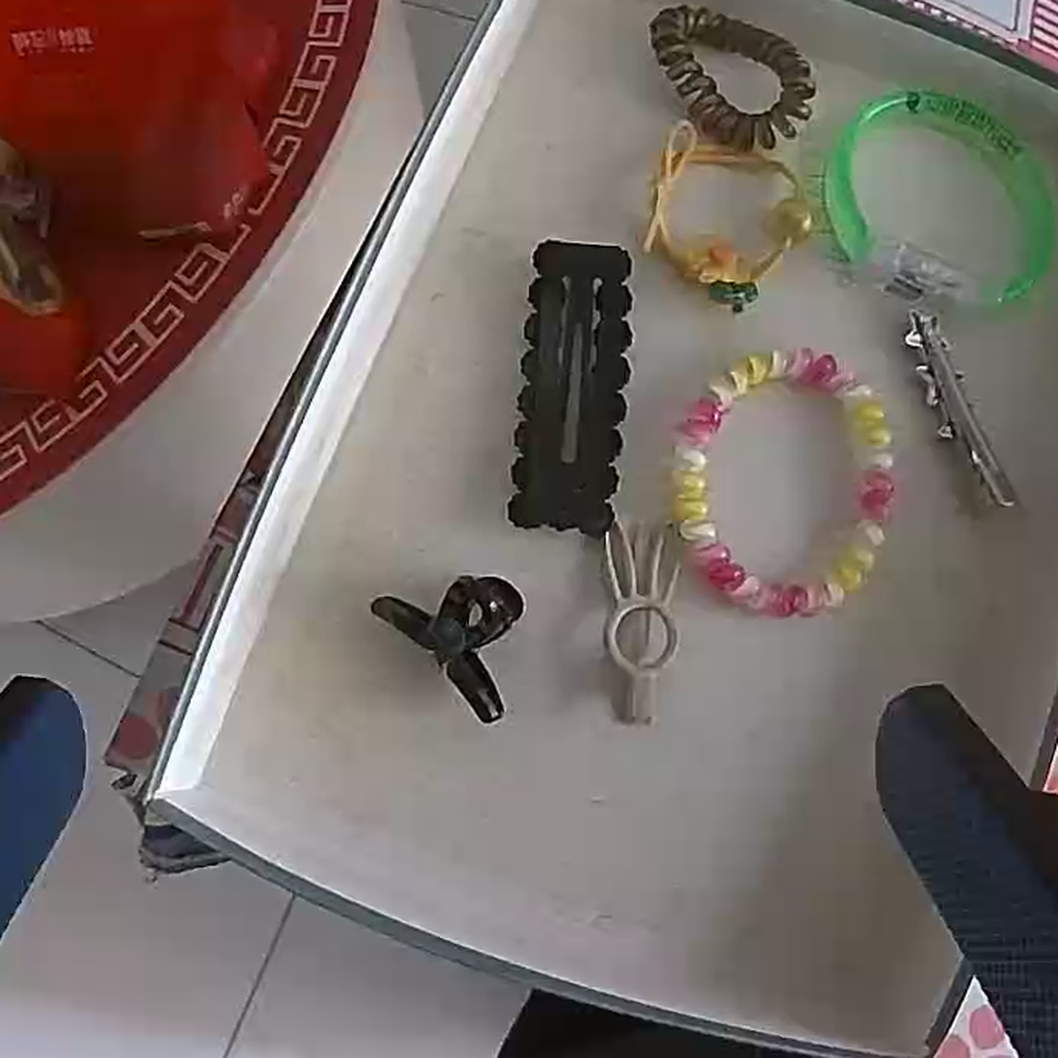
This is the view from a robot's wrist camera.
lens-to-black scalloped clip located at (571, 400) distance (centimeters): 24.8
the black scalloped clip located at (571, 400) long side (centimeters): 7.8
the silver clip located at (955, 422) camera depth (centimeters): 24.3
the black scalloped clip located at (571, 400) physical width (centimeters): 2.6
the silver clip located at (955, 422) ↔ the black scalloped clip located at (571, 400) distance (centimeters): 11.0
